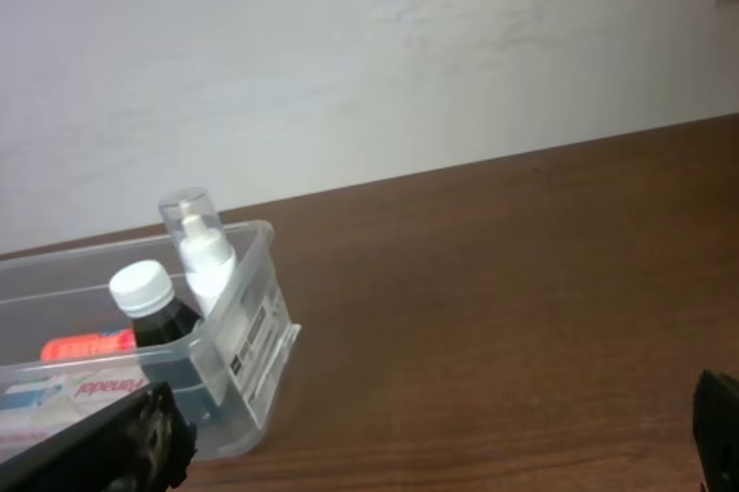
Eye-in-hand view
Is the white ribbed cap located at [141, 290] to the right of the box located at [16, 304] or to the left of it, in the image?
right

Given a maximum jaw aperture of 50 mm, is the white ribbed cap located at [141, 290] narrow enough to be grasped between the jaws? True or false?
true

Measured against the small dark bottle located at [163, 318], does the box located at [16, 304] sit left or right in the frame?
left

